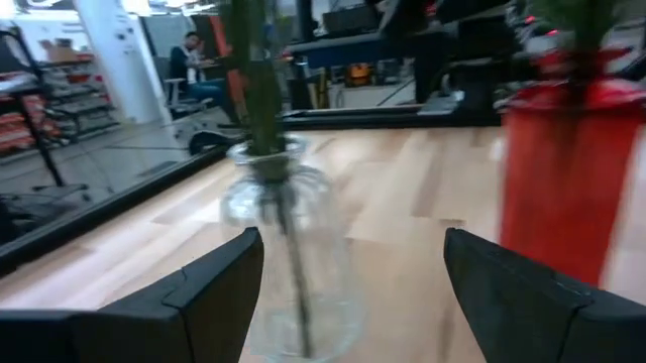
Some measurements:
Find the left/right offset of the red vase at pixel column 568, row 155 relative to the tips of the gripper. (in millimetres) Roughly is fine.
right: 98 millimetres
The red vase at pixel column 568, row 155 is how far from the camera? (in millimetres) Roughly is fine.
about 144 millimetres
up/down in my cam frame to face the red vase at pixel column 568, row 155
up
